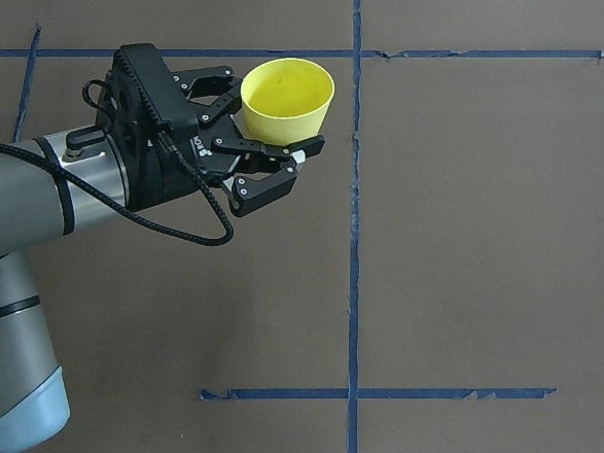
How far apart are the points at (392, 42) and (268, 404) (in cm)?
44.6
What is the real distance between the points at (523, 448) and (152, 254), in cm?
44.8
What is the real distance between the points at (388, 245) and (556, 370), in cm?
22.3
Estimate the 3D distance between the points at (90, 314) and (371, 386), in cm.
31.7
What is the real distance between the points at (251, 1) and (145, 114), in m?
0.464
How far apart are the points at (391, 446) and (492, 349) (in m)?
0.145
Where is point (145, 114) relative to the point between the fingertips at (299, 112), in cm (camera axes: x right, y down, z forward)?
-8.8, 0.8, -17.1
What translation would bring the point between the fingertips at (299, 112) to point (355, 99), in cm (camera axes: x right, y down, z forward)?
4.6, -2.4, 20.9
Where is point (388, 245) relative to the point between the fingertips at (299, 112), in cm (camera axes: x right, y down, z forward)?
8.5, 14.5, 15.5
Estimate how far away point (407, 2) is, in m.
0.928
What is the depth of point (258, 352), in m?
0.768
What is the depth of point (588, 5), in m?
0.928
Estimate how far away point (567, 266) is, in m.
0.804
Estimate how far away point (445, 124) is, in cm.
86.4
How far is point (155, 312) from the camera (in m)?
0.787
